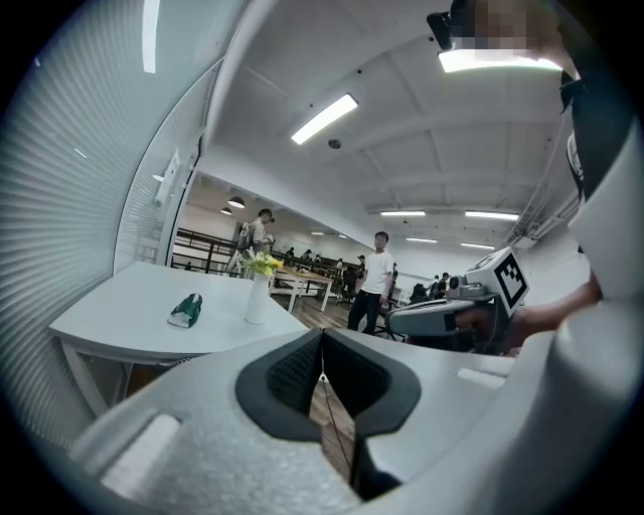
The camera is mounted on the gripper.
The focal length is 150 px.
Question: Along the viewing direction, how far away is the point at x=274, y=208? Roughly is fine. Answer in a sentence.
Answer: The point at x=274, y=208 sits about 492 cm away.

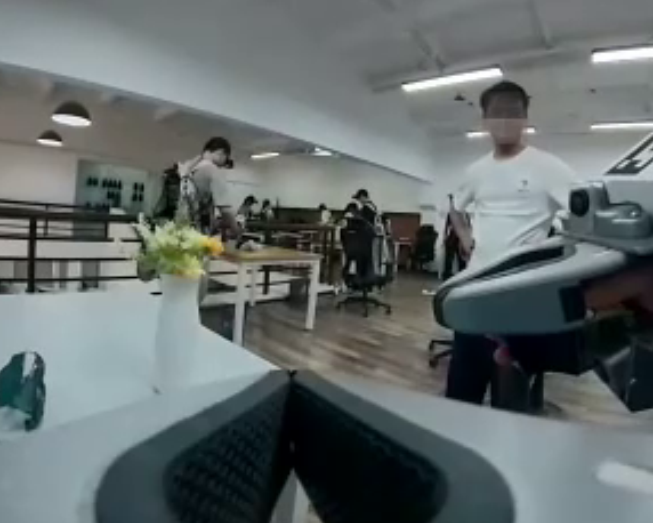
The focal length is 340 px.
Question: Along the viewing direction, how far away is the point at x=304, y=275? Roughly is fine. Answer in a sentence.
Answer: The point at x=304, y=275 sits about 444 cm away.

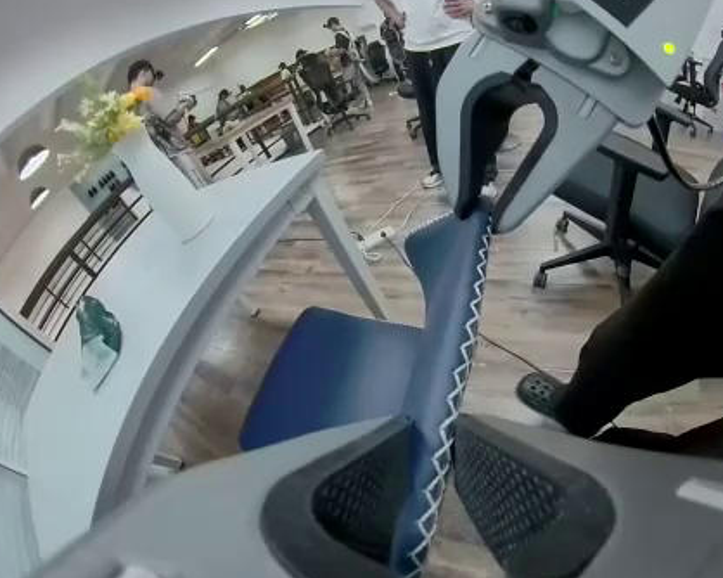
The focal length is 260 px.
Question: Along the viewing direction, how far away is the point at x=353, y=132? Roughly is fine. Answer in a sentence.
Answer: The point at x=353, y=132 sits about 315 cm away.

